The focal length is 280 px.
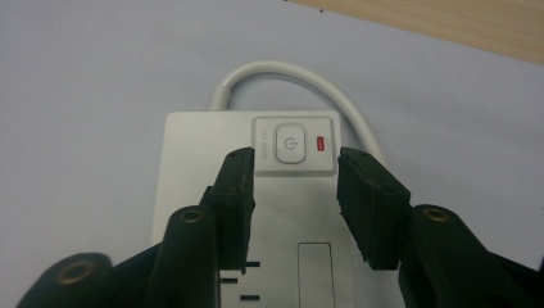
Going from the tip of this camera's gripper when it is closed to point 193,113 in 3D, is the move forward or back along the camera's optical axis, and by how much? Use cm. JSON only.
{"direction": "forward", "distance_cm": 2.3}

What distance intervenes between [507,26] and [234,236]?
25.3 centimetres

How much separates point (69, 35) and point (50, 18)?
0.068 feet

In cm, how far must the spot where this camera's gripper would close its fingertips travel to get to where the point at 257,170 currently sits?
1.9

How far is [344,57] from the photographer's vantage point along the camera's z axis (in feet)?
0.562

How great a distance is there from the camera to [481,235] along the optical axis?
0.458 ft

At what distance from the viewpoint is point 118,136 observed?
15.8 cm

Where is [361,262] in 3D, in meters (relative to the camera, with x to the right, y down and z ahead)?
(0.044, 0.053, 0.135)

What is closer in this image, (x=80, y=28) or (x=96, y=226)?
(x=96, y=226)

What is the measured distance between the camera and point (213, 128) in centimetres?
13.2

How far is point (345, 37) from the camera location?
175mm

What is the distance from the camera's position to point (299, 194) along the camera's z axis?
12.2 centimetres

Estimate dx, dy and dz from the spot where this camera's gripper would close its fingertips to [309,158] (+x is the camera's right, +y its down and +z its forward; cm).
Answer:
(0.8, -0.4, 1.2)

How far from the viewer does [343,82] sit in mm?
166

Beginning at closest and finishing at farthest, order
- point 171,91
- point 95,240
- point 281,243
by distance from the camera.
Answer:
point 281,243 → point 95,240 → point 171,91

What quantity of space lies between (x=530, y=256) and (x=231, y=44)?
0.198m

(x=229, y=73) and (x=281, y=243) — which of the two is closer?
(x=281, y=243)

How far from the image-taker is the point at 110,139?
0.157 meters

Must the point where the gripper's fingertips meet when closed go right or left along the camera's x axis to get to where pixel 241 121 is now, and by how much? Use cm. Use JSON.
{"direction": "left", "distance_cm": 2.3}

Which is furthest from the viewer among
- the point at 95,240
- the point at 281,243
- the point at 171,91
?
the point at 171,91

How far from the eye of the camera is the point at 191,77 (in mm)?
169

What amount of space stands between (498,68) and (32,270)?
27.9cm

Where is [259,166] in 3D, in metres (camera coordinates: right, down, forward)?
(-0.005, 0.006, 0.125)

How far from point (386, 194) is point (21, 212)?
178 mm

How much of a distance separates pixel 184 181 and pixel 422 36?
6.58 inches

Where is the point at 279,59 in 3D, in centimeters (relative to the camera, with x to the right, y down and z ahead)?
(0.5, -5.8, 17.1)

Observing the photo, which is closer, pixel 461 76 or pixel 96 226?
pixel 96 226
